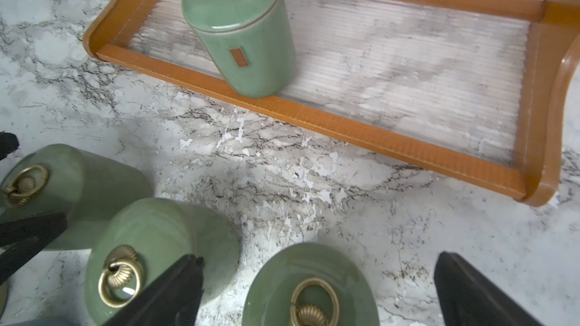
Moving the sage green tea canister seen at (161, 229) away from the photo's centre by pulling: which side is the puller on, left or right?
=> Left
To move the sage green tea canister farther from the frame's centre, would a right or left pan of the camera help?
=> Right
